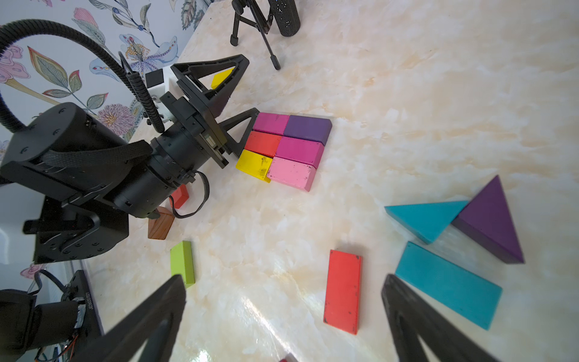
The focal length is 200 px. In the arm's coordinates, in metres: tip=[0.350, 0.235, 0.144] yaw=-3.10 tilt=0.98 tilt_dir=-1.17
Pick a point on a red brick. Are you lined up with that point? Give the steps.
Red brick: pixel (343, 291)
Spot straight below the gripper: (341, 282)
Offset right in the image: about 0.001 m
Offset up in the image: about -0.007 m
Image right, in the arm's axes = (cos(yaw), sin(yaw)) = (cos(-3.10), sin(-3.10)) = (-0.999, -0.042)
Image up, in the arm's axes = (-sin(yaw), cos(yaw)) = (0.042, -0.999)
Move = offset right * image right + offset up * image up = 0.001 * (-0.999, -0.042) + (-0.007) * (0.042, -0.999) = (-0.001, 0.007) m
Goal = tip + move = (0.350, 0.235) + (-0.001, 0.007) = (0.349, 0.242) m
Length of the move = sqrt((-0.001)^2 + 0.007^2) = 0.007 m
Lined up (within 0.02 m)? 0.007 < 0.02, so yes
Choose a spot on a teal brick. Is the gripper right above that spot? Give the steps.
Teal brick: pixel (448, 284)
Spot straight below the gripper: (341, 282)
Offset right in the image: about 0.082 m
Offset up in the image: about 0.001 m
Image right, in the arm's axes = (cos(yaw), sin(yaw)) = (cos(-3.10), sin(-3.10)) = (-0.999, -0.042)
Image up, in the arm's axes = (-sin(yaw), cos(yaw)) = (0.042, -0.999)
Move = offset right * image right + offset up * image up = 0.082 * (-0.999, -0.042) + 0.001 * (0.042, -0.999) = (-0.082, -0.004) m
Goal = tip + move = (0.350, 0.235) + (-0.082, -0.004) = (0.268, 0.231) m
Length of the move = sqrt((-0.082)^2 + (-0.004)^2) = 0.082 m
Lined up (within 0.02 m)? 0.082 >= 0.02, so no
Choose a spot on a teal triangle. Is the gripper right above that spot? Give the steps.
Teal triangle: pixel (425, 217)
Spot straight below the gripper: (341, 282)
Offset right in the image: about 0.076 m
Offset up in the image: about 0.046 m
Image right, in the arm's axes = (cos(yaw), sin(yaw)) = (cos(-3.10), sin(-3.10)) = (-0.999, -0.042)
Image up, in the arm's axes = (-sin(yaw), cos(yaw)) = (0.042, -0.999)
Move = offset right * image right + offset up * image up = 0.076 * (-0.999, -0.042) + 0.046 * (0.042, -0.999) = (-0.074, -0.049) m
Goal = tip + move = (0.350, 0.235) + (-0.074, -0.049) = (0.276, 0.186) m
Length of the move = sqrt((-0.074)^2 + (-0.049)^2) = 0.089 m
Lined up (within 0.02 m)? 0.089 >= 0.02, so no
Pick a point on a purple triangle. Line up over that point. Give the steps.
Purple triangle: pixel (490, 219)
Spot straight below the gripper: (341, 282)
Offset right in the image: about 0.115 m
Offset up in the image: about 0.041 m
Image right, in the arm's axes = (cos(yaw), sin(yaw)) = (cos(-3.10), sin(-3.10)) = (-0.999, -0.042)
Image up, in the arm's axes = (-sin(yaw), cos(yaw)) = (0.042, -0.999)
Move = offset right * image right + offset up * image up = 0.115 * (-0.999, -0.042) + 0.041 * (0.042, -0.999) = (-0.113, -0.046) m
Goal = tip + move = (0.350, 0.235) + (-0.113, -0.046) = (0.237, 0.189) m
Length of the move = sqrt((-0.113)^2 + (-0.046)^2) = 0.122 m
Lined up to begin with (within 0.02 m)? 0.122 >= 0.02, so no
